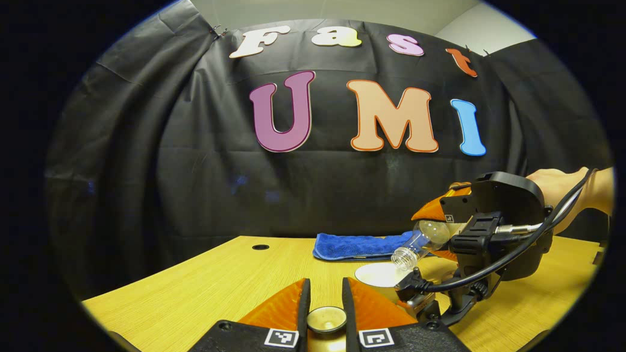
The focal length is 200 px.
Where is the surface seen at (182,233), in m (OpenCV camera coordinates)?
(-0.508, 0.228, 0.591)

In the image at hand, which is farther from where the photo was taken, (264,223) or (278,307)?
(264,223)

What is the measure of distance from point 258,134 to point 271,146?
0.085m

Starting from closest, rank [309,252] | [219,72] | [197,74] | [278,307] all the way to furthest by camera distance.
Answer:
[278,307], [309,252], [197,74], [219,72]

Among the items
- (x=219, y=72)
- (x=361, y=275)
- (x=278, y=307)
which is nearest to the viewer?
(x=278, y=307)

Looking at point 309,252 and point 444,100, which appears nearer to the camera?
point 309,252

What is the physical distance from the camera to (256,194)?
0.702 meters

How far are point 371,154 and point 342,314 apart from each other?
0.609 m

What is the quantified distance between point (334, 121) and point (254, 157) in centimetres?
32.2

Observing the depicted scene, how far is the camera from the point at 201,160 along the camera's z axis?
0.661m

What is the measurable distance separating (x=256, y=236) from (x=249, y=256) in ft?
0.818

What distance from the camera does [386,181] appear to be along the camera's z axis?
641 millimetres

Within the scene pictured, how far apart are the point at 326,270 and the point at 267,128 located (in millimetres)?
558

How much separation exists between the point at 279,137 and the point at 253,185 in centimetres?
22.0

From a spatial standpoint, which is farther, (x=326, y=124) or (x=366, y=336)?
(x=326, y=124)

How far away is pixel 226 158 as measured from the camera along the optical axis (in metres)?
0.702

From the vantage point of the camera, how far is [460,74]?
624 millimetres

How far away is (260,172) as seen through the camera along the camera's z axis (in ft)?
2.309

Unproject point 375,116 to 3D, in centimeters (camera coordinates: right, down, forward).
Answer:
(21.2, -24.3, 63.0)

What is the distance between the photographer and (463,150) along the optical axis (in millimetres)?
601

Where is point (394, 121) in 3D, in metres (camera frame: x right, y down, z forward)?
(0.283, -0.227, 0.626)

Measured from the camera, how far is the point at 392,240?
503mm

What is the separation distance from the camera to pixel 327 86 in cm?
66.2
